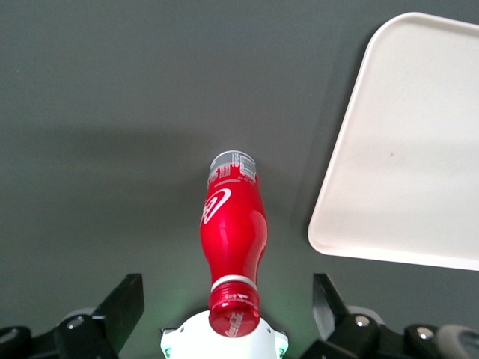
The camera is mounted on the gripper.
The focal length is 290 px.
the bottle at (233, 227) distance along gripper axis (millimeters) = 40
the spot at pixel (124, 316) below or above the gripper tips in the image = below
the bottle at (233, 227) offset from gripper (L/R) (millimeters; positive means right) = +3
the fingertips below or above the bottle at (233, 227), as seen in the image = below
